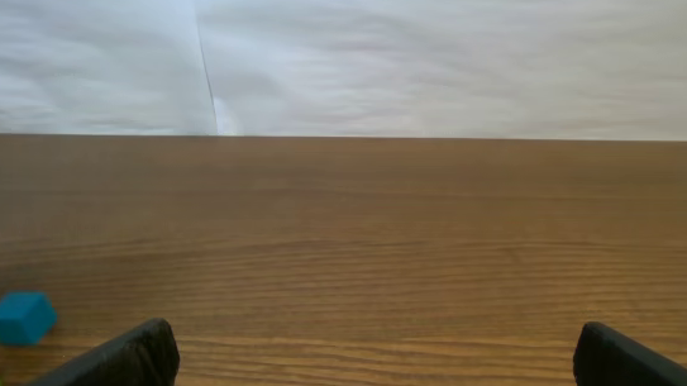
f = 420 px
Straight-line range from the fingertips to the blue cube @ (19, 319): 32.1 cm.
